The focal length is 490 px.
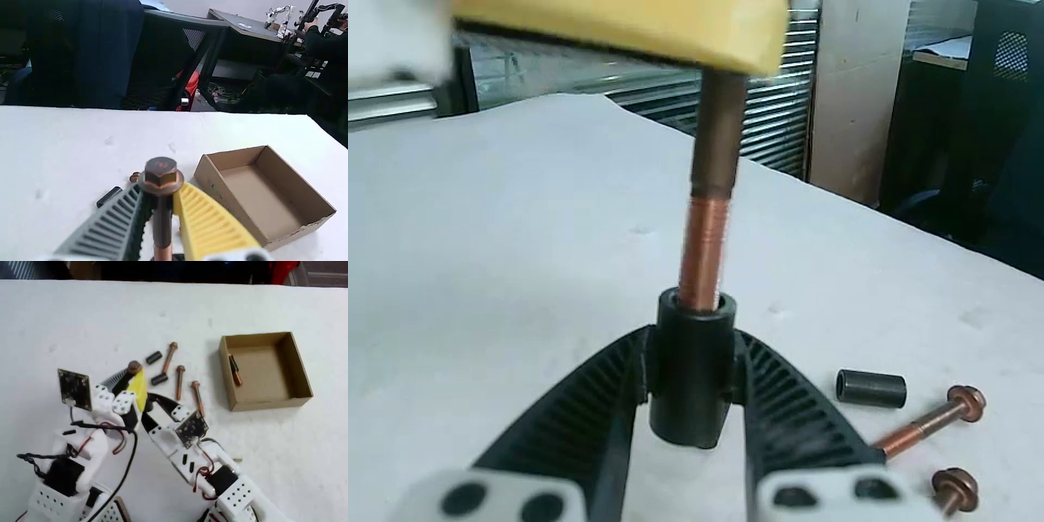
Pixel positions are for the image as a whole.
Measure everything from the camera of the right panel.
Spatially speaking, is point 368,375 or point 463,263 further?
point 463,263

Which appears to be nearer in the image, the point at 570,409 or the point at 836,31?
the point at 570,409

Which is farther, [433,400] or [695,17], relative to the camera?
[433,400]

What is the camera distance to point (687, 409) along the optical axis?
123mm

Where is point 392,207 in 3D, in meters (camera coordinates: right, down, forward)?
(-0.275, -0.047, 0.431)

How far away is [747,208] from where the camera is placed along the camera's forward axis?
18.82 inches

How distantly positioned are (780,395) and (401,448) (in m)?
0.214

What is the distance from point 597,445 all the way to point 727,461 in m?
0.167

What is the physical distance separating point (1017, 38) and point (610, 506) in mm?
555

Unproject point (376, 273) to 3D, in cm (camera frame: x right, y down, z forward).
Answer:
(-23.3, 0.9, 34.7)

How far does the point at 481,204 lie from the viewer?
0.445 metres

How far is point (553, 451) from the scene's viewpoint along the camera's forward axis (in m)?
0.085

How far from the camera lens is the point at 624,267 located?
37.5cm

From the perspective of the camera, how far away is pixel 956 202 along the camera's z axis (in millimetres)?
587

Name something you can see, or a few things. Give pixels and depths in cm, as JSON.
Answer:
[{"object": "black sleeve", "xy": [690, 383], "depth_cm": 12.0}]

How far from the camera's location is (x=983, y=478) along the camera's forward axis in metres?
0.240

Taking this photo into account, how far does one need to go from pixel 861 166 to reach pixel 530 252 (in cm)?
122.9

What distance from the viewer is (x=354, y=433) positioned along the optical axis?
23.7cm
